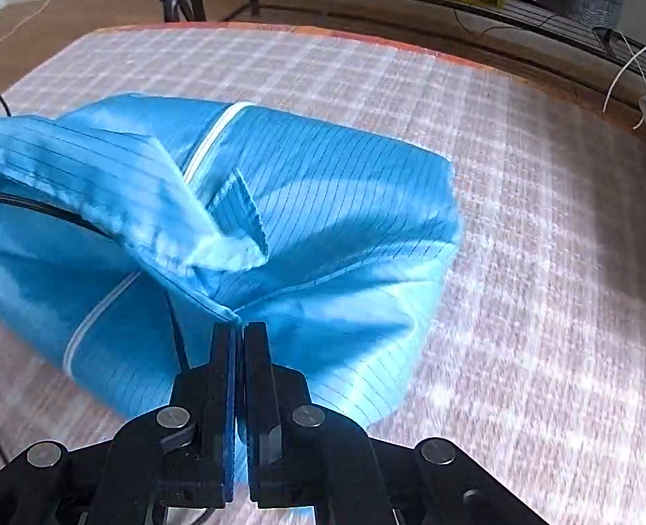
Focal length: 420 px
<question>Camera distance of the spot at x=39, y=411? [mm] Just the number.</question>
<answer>203</answer>
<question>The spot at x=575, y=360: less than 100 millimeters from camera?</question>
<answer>No.</answer>
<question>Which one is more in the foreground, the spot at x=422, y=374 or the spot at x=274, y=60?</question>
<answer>spot at x=422, y=374</answer>
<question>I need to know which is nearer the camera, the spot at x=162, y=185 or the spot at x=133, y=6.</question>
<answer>spot at x=162, y=185</answer>
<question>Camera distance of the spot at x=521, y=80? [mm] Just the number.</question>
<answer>429</answer>
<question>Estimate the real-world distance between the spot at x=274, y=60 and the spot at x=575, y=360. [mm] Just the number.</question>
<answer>422</answer>
